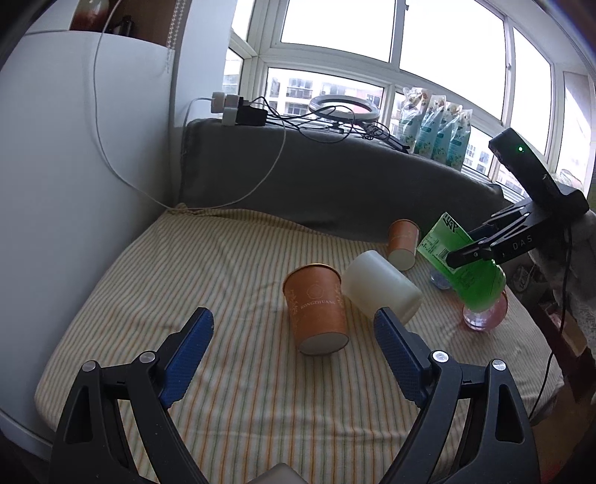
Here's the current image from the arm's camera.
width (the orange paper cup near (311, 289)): 0.06 m
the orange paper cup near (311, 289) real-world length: 0.10 m
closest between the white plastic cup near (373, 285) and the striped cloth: the striped cloth
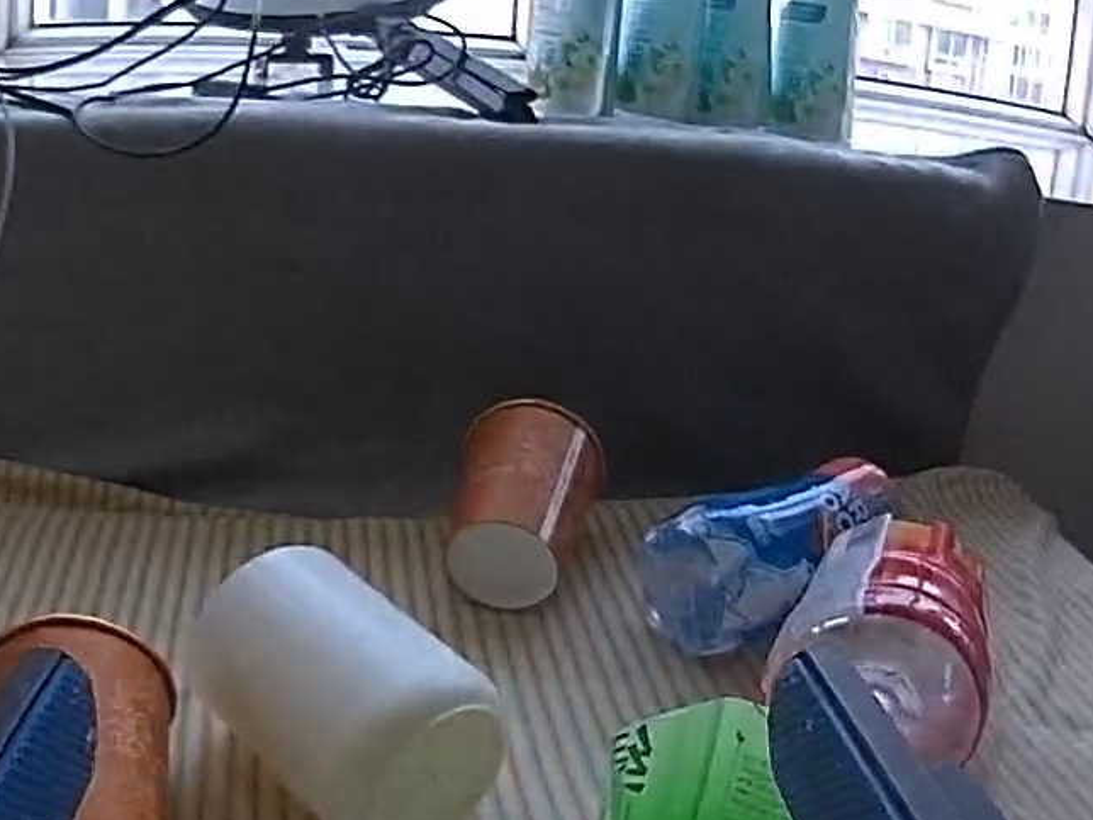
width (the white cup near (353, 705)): 0.07 m
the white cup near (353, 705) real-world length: 0.11 m
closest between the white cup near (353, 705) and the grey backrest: the white cup
